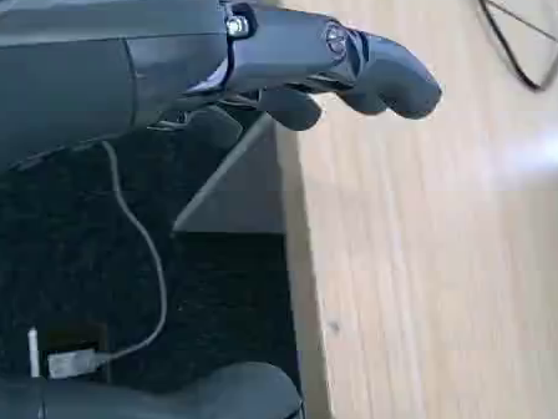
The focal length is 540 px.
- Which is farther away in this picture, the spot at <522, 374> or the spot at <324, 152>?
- the spot at <522, 374>
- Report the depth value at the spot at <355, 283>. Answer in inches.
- 9.6 inches
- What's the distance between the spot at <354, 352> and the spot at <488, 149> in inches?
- 7.5 inches
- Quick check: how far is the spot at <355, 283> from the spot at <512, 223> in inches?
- 6.0 inches
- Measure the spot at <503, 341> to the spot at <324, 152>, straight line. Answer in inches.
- 6.1 inches
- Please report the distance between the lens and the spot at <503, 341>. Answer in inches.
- 11.8 inches
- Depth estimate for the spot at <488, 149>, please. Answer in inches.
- 13.8 inches
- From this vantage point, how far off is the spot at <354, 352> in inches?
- 9.1 inches
